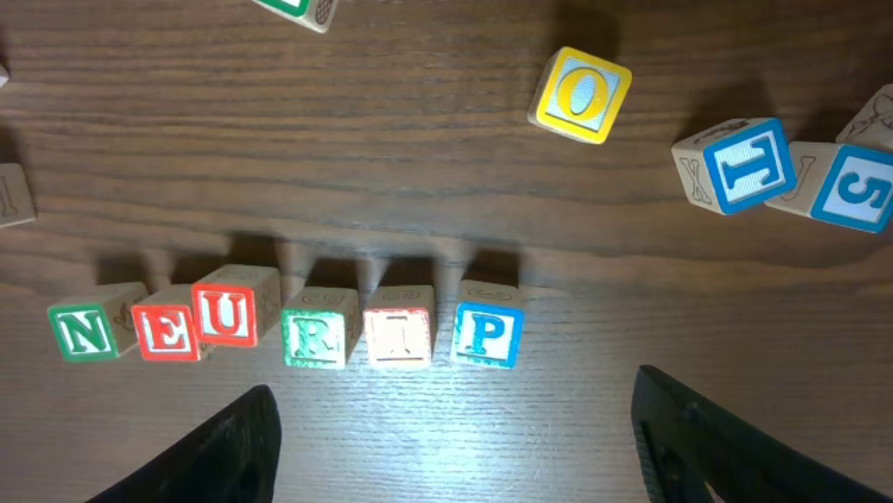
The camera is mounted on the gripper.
Quick sanity check: is the red-faced cube at (237, 294) closer than 60 mm to the end effector tips?
1) Yes 2) No
=> 2
